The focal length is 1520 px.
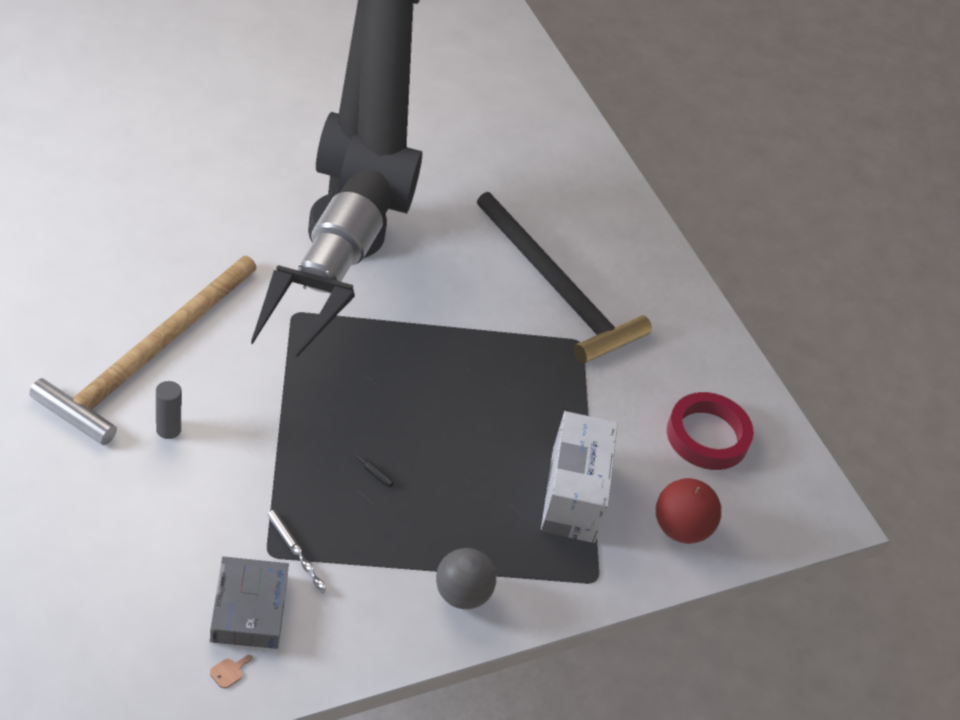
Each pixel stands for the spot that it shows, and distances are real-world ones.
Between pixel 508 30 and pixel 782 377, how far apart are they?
3.816 feet

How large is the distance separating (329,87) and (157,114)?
25.8 centimetres

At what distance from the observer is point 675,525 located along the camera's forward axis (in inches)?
68.64

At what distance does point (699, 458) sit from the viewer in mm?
1854

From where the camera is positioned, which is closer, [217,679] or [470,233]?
[217,679]

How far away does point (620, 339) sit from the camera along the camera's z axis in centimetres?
195.5

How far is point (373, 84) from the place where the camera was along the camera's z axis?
5.928 feet

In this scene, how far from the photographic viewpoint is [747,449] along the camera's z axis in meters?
1.87

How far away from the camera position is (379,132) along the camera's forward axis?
5.963 feet

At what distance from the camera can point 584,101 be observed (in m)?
2.30

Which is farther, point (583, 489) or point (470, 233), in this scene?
point (470, 233)

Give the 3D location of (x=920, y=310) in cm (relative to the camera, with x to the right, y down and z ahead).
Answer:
(99.3, -11.2, 342.4)

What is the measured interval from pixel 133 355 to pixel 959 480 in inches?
75.54

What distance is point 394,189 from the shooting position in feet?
5.98

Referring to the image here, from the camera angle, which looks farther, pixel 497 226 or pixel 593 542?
pixel 497 226

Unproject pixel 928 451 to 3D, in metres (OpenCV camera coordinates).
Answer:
(0.929, 0.190, 3.146)

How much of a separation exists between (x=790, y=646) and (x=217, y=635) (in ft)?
4.83
